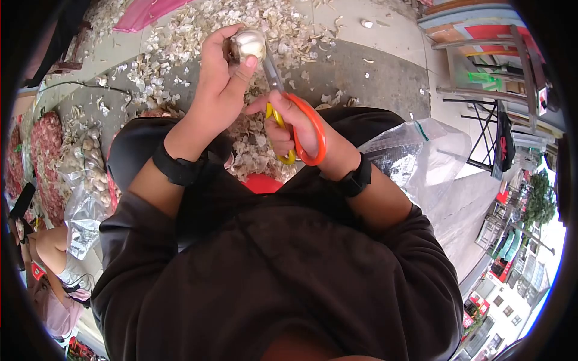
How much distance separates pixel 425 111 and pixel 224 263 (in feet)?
4.13

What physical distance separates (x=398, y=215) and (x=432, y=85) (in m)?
1.15

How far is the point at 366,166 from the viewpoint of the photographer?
0.26 meters

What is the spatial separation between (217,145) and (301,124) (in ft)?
1.35

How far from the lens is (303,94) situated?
0.71 metres

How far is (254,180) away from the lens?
0.71 meters

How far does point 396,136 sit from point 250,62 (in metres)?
0.26

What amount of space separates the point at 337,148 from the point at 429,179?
0.29m

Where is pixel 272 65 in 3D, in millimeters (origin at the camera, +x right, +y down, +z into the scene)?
(-21, -151, 211)

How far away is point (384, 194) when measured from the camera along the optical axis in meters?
0.28

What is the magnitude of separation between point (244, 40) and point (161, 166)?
0.608 ft

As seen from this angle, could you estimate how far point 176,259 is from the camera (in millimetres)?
168

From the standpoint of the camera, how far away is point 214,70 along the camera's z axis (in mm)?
161

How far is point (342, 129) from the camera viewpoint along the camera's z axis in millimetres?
358

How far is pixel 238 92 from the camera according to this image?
18.8 cm

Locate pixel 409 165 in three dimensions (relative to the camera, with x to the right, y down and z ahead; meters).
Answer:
(0.244, -0.029, 0.316)

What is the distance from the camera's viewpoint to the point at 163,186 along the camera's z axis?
0.661ft

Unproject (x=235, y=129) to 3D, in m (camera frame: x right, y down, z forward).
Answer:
(-0.209, -0.195, 0.687)
